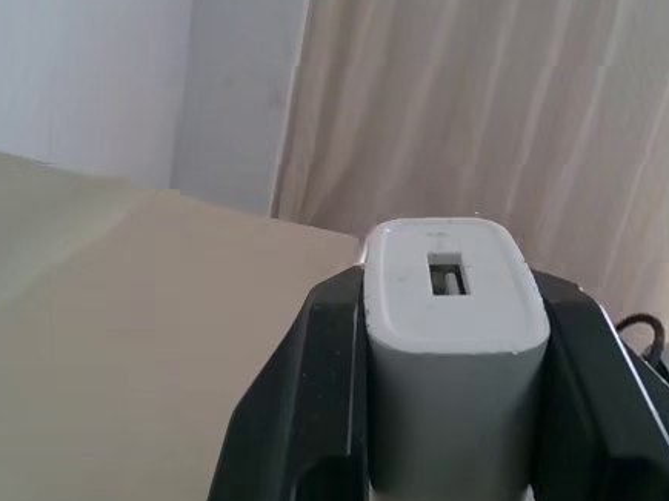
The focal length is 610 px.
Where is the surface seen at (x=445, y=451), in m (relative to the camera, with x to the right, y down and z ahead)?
(0.014, 0.025, 0.075)

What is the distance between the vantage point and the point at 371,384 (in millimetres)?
74

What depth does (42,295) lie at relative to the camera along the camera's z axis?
0.487 m

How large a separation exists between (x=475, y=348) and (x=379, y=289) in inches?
0.58

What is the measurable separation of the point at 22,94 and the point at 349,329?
1087mm

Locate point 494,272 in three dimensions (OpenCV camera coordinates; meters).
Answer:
(0.021, 0.003, 0.078)

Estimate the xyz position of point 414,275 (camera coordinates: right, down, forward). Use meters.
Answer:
(0.010, 0.003, 0.078)

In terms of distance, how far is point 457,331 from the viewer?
0.070 meters

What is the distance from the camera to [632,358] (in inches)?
2.68

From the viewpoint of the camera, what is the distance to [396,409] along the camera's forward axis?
7.2 cm

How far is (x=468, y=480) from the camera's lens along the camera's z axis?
7.7 cm

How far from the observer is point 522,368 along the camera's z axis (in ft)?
0.226

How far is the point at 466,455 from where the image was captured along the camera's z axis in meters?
0.075

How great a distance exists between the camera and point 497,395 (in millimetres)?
70
